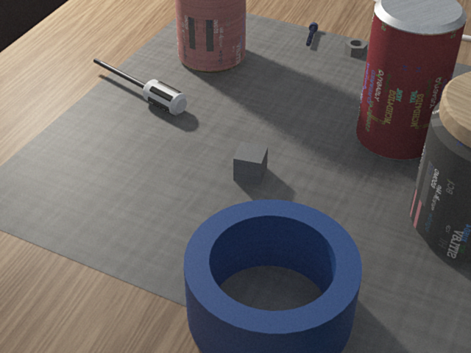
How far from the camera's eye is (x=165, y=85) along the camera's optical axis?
59.7cm

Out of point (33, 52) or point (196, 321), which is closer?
point (196, 321)

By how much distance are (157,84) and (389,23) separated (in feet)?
0.70

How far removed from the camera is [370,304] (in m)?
0.44

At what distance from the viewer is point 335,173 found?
0.54 meters

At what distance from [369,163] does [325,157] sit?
36mm

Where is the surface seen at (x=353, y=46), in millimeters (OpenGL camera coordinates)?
(116, 127, -670)

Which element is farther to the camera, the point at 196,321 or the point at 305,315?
the point at 196,321

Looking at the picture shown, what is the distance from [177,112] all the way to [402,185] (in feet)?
0.66

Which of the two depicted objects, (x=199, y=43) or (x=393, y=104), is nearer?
(x=393, y=104)

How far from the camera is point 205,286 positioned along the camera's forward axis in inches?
15.45

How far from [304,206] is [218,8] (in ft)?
0.79

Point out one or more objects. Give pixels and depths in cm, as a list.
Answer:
- nut (355, 47): 66.9 cm

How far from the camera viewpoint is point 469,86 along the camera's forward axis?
0.44 metres

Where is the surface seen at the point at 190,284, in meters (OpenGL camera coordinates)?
(-0.026, -0.062, -0.393)

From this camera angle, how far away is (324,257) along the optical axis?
43.2 centimetres

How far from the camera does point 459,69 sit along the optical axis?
658mm

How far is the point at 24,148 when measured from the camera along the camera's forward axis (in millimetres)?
564
